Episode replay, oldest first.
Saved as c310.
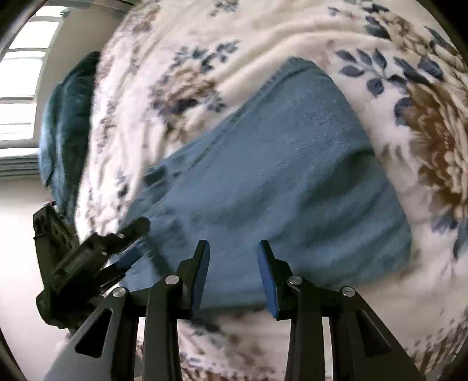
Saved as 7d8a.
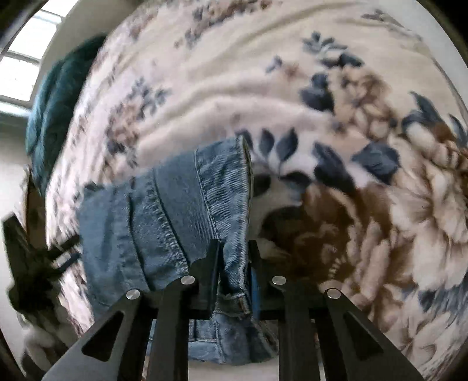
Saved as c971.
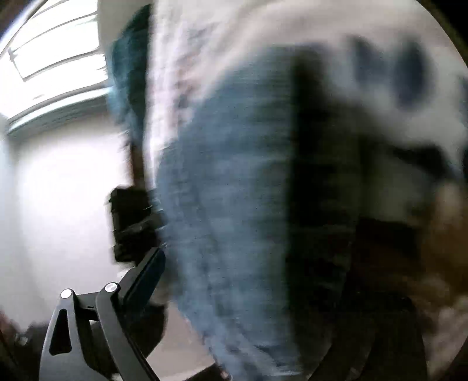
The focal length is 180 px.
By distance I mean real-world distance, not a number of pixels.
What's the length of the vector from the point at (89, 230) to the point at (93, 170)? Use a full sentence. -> The vector from the point at (89, 230) to the point at (93, 170) has a length of 814mm.
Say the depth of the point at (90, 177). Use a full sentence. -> From the viewpoint of this photo, the point at (90, 177) is 1858mm away.
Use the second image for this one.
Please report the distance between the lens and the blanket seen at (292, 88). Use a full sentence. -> The distance between the lens and the blanket seen at (292, 88) is 154mm.
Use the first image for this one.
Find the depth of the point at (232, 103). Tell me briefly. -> The point at (232, 103) sits 217mm from the camera.
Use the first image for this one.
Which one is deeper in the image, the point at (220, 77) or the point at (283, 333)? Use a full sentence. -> Of the point at (283, 333) and the point at (220, 77), the camera is farther from the point at (220, 77).
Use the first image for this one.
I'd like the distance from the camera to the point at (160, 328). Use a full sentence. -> From where the picture was taken, the point at (160, 328) is about 46mm away.
